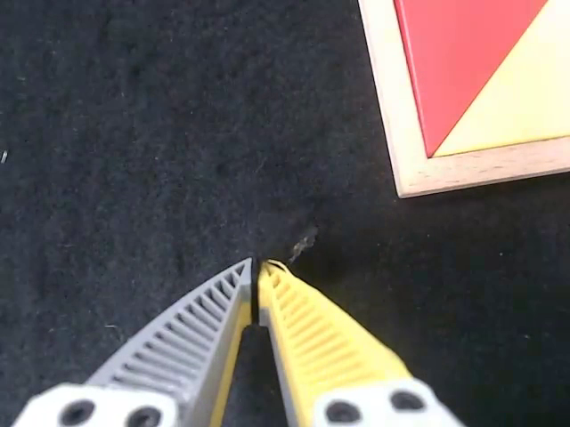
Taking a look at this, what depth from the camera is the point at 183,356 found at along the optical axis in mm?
85

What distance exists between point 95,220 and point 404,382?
114 mm

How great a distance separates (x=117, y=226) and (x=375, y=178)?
0.298ft

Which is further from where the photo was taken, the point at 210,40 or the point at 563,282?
the point at 210,40

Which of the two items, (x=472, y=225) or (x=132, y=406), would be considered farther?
(x=472, y=225)

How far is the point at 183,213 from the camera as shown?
0.141 m

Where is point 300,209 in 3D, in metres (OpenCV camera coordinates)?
(0.009, 0.000, 0.138)

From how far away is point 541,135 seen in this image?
0.423 ft

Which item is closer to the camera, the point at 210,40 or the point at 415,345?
the point at 415,345

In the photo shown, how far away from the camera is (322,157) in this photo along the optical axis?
137 mm

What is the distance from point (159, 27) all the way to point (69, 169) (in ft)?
0.205

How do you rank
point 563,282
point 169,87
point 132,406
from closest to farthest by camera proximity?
1. point 132,406
2. point 563,282
3. point 169,87

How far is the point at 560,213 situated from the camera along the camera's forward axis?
127 millimetres

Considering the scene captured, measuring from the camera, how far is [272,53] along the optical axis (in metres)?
0.146

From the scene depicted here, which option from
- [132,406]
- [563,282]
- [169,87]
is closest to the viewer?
[132,406]

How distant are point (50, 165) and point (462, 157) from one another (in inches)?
5.66

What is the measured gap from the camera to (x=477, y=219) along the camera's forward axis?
0.131 m

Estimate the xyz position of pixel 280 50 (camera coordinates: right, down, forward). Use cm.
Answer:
(0.2, -5.7, 14.6)

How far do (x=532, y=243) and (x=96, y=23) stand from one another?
17.3 cm

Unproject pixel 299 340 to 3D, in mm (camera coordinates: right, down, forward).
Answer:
(6, 30, 93)

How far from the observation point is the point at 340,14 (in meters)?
0.147

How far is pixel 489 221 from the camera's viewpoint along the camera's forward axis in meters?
0.131

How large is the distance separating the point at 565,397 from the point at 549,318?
0.96 inches
